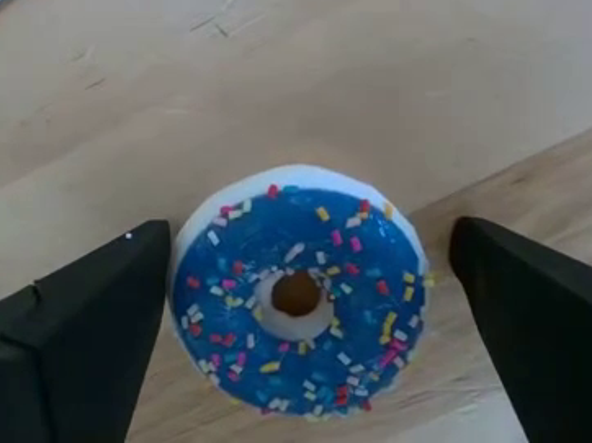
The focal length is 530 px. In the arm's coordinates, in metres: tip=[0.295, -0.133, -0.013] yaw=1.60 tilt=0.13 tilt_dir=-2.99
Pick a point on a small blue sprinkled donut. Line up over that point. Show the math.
Small blue sprinkled donut: at (298, 281)
Spot straight below the gripper: (321, 247)
Error right in the image ≈ -0.005 m
Error up in the image ≈ -0.003 m
Image right, in the arm's axes = (cos(yaw), sin(yaw)) = (cos(1.60), sin(1.60)) = (-0.029, 1.000)
Image up, in the arm's axes = (-sin(yaw), cos(yaw)) = (-1.000, -0.029)
Move = error right · image right + error up · image up = -0.005 · (-0.029, 1.000) + (-0.003) · (-1.000, -0.029) = (0.003, -0.005) m
Goal = tip + move = (0.295, -0.133) + (0.003, -0.005) = (0.298, -0.138) m
Length of the move = √(0.003² + (-0.005)²) = 0.006 m
Lined up to begin with (within 0.02 m)? 0.006 < 0.02, so yes
